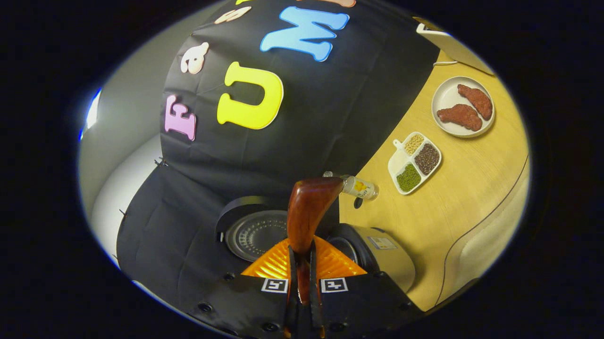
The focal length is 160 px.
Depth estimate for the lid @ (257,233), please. Around 36.2 centimeters.
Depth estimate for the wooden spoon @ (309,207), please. Around 8.9 centimeters.
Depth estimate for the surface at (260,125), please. Around 65.6 centimeters.
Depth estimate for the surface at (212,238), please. Around 76.6 centimeters.
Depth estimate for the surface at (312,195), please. Around 8.7 centimeters.
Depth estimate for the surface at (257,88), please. Around 56.3 centimeters.
